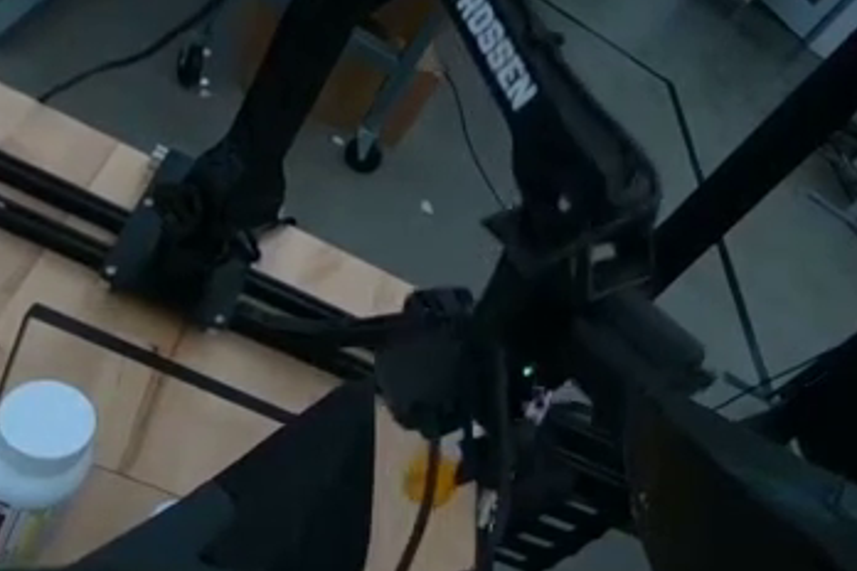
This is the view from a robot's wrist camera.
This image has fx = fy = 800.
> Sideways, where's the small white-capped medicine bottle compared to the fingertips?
Left: 23 cm
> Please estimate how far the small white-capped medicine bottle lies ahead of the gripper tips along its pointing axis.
~27 cm
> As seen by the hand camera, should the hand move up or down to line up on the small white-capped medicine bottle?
Down
